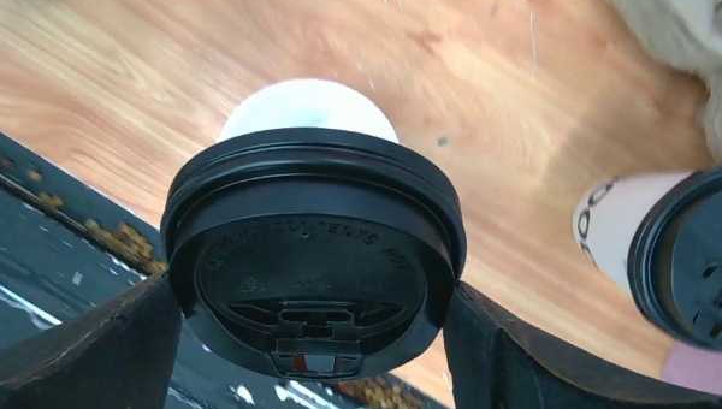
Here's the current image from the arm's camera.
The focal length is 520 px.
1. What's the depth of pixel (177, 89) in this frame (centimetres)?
approx. 33.8 cm
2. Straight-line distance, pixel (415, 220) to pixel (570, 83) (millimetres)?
approx. 268 mm
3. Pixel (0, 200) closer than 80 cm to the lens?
yes
